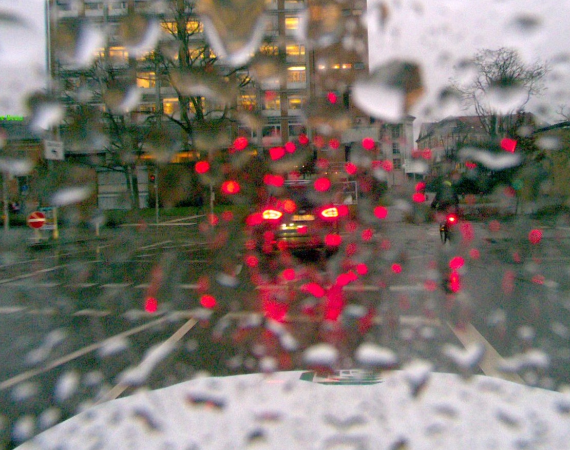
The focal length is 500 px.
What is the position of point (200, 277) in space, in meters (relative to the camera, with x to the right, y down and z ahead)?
(-1.44, 0.89, 9.06)

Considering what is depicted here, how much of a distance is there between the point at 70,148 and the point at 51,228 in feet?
11.6

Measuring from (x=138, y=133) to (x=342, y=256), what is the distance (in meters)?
31.3

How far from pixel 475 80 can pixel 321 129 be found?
21.2 m

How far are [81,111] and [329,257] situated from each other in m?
14.3

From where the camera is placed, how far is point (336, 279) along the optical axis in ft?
34.9

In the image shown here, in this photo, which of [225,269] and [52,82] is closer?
[225,269]

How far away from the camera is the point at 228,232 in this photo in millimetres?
10618

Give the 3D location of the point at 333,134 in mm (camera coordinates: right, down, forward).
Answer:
(6691, -12143, 65920)

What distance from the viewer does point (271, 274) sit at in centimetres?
1059

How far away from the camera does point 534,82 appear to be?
52.3 meters

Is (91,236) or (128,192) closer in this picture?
(91,236)

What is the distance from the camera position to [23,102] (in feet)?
64.2

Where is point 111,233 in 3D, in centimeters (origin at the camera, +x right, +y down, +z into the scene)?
(-696, 27, 2125)

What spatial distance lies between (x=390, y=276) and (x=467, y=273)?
14.3 ft

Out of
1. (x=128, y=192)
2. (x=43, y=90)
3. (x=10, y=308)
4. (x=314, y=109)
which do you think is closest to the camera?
(x=10, y=308)

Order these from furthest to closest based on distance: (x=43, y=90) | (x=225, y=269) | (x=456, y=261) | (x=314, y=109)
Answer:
(x=314, y=109) → (x=43, y=90) → (x=456, y=261) → (x=225, y=269)

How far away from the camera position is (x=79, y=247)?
19051 millimetres

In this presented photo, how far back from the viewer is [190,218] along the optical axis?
3633cm

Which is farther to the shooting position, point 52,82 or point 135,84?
point 135,84

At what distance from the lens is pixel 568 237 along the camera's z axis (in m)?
13.0

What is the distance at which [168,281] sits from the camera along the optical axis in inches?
350

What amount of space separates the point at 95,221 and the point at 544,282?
18054 millimetres
